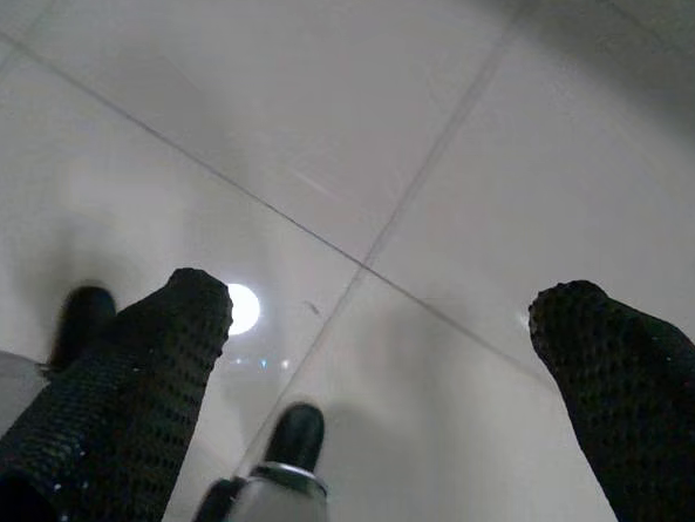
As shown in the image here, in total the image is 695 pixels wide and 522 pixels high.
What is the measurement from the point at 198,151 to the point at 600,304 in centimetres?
61.7

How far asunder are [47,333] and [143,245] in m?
0.150

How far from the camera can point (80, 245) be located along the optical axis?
1.961 feet

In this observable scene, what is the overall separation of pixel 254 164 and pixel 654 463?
0.611m

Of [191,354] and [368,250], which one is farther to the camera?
[368,250]

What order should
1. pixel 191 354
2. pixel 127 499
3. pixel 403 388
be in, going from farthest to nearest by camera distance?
pixel 403 388 > pixel 191 354 > pixel 127 499

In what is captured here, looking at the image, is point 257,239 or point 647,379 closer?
point 647,379

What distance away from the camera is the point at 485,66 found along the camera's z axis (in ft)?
2.223

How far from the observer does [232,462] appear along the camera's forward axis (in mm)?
580

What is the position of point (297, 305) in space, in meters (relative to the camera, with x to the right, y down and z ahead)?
(-0.066, 0.058, 0.615)

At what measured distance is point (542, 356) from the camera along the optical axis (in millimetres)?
97

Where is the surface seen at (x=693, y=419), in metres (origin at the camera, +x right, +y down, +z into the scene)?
(0.046, 0.021, 0.063)

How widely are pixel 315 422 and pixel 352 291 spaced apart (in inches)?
6.69

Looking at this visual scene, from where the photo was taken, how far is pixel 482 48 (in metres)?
0.681

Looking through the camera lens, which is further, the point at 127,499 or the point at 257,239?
the point at 257,239

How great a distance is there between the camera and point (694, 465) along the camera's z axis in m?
0.060

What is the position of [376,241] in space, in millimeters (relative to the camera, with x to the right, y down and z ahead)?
(38, -26, 632)

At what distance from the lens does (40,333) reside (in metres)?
0.570

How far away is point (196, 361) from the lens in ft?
0.276

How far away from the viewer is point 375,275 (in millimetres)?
630

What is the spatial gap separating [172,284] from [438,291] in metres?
0.560

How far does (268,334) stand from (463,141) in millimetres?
372

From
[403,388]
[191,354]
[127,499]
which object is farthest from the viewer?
[403,388]
